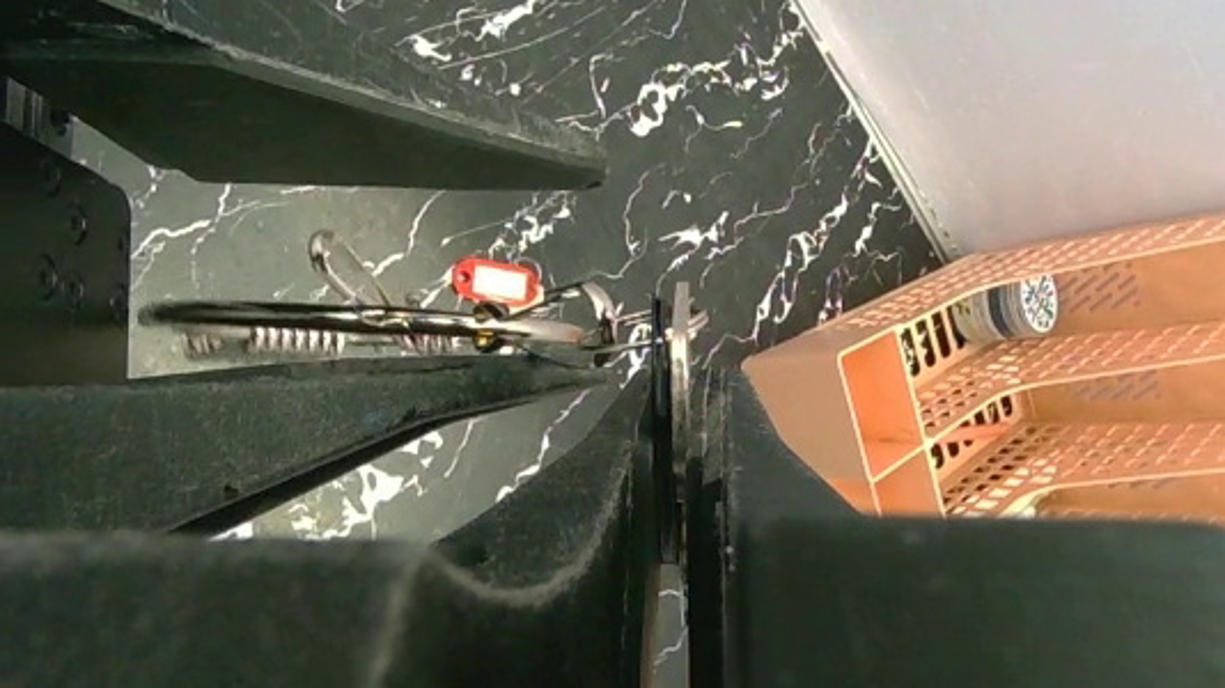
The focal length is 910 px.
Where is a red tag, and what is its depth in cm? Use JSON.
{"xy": [480, 278], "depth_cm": 48.4}
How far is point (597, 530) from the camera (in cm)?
8.0
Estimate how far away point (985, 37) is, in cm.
66.9
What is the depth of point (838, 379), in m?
0.549
